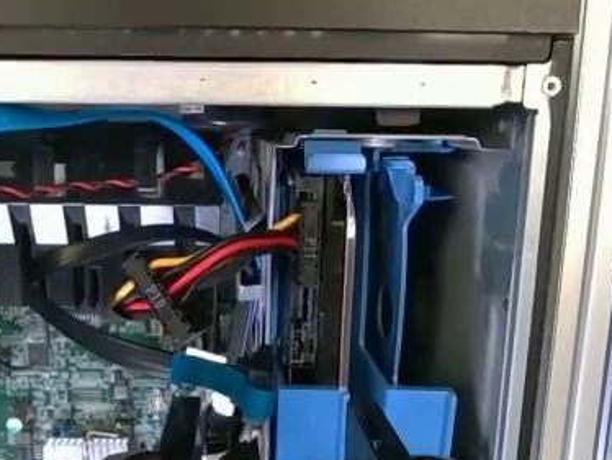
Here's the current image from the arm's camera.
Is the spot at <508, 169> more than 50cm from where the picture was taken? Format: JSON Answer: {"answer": false}
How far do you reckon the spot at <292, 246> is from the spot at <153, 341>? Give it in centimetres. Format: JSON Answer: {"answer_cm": 18}
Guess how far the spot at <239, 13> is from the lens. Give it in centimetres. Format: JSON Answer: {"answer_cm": 16}
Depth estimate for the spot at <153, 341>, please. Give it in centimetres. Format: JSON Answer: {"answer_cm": 33}
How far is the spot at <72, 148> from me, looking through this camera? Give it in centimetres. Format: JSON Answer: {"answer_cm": 22}
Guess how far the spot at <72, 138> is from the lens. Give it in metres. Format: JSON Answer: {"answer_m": 0.22}
